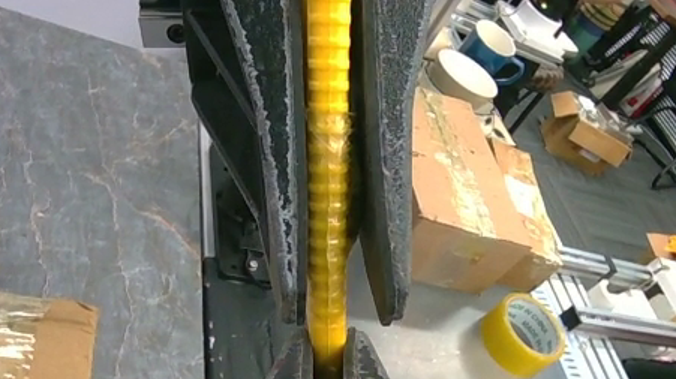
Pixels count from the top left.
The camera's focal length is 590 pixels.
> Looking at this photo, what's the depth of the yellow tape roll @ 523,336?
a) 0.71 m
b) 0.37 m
a)
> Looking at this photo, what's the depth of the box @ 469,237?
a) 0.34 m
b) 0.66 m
b)
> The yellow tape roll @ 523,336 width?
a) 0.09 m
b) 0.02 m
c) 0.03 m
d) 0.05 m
a)
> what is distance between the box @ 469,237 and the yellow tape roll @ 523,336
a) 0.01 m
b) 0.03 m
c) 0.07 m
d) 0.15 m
d)
